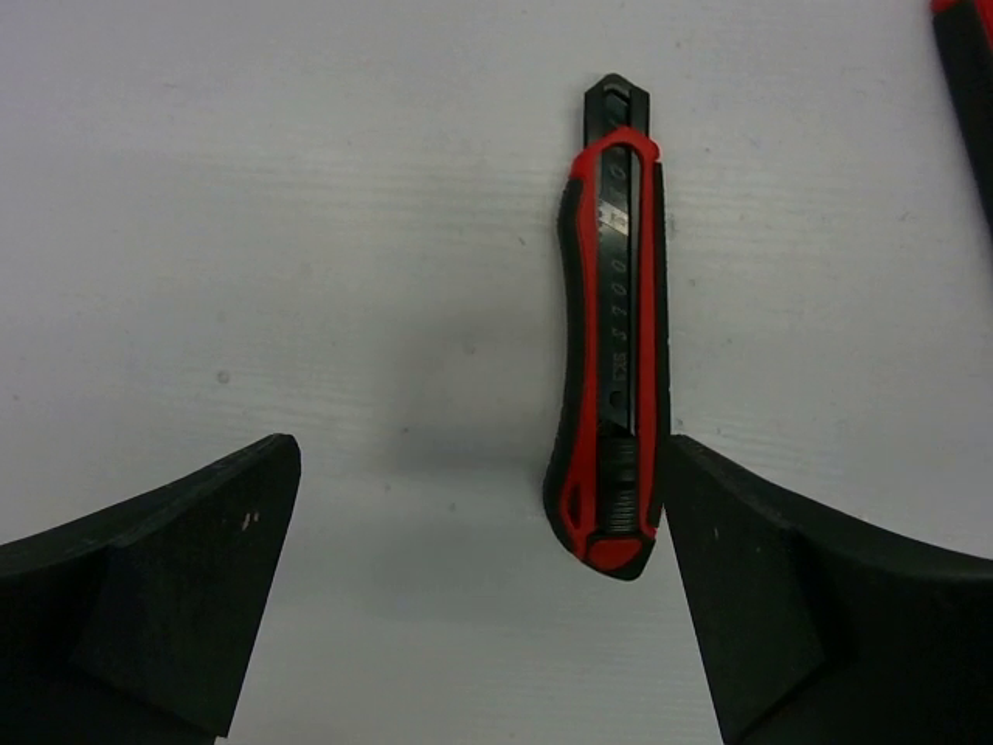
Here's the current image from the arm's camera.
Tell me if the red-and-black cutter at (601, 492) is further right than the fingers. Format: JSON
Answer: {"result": true}
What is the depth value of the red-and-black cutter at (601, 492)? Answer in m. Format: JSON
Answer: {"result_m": 0.194}
